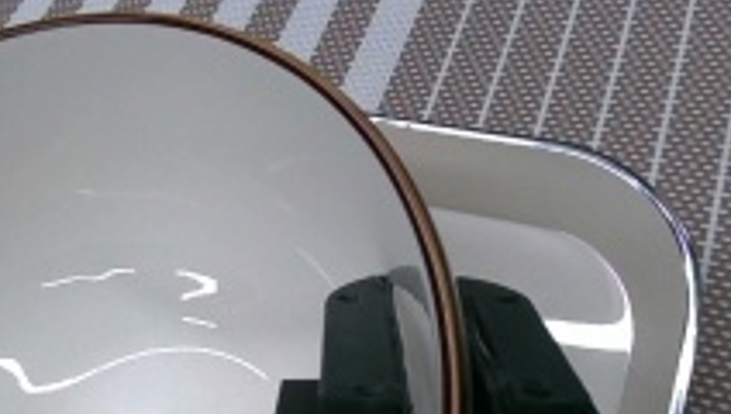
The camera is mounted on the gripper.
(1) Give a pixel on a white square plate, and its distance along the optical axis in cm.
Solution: <643, 291>, 13.5 centimeters
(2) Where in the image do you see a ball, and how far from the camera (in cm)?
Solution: I don't see a ball.
